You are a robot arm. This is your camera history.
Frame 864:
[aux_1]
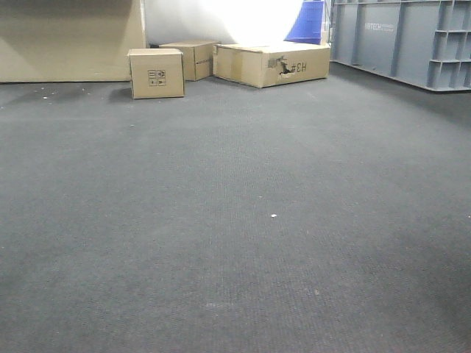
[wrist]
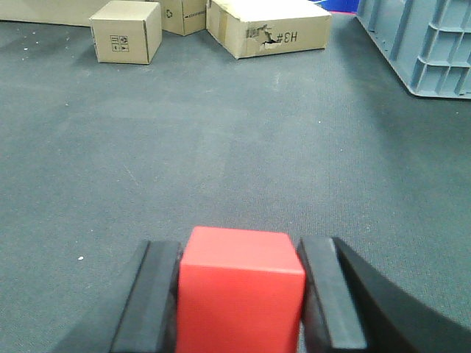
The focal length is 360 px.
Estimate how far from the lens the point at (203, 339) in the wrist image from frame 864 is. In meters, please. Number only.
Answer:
0.095
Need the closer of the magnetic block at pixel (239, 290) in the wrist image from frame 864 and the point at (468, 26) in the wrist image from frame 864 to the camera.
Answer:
magnetic block at pixel (239, 290) in the wrist image from frame 864
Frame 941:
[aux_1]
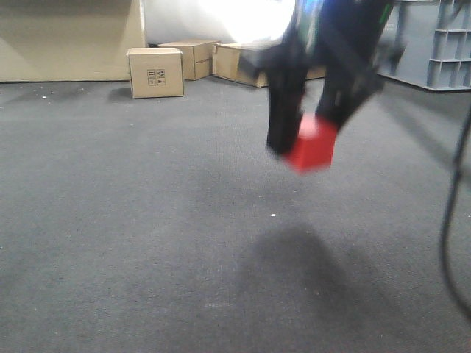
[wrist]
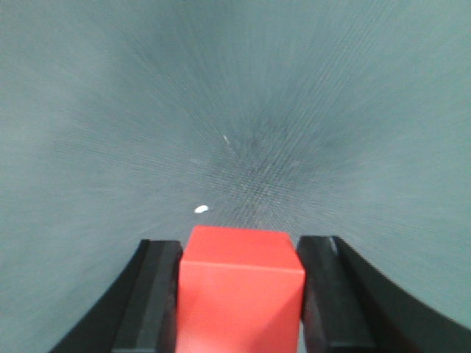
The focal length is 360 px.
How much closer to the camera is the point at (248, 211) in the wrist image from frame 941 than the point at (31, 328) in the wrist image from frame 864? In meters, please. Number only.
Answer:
0.140
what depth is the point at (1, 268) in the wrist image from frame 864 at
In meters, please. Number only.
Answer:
0.373
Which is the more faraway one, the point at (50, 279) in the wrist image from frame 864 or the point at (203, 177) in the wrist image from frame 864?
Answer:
point at (203, 177) in the wrist image from frame 864
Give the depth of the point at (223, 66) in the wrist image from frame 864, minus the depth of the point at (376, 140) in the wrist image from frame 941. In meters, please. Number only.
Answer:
0.622
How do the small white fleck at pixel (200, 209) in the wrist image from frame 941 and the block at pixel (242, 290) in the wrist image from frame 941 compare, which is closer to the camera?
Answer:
block
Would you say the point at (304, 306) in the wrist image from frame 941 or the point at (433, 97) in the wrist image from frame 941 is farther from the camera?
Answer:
point at (433, 97) in the wrist image from frame 941
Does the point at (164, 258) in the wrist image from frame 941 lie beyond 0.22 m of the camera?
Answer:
nope
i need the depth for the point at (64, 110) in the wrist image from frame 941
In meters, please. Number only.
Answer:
0.184
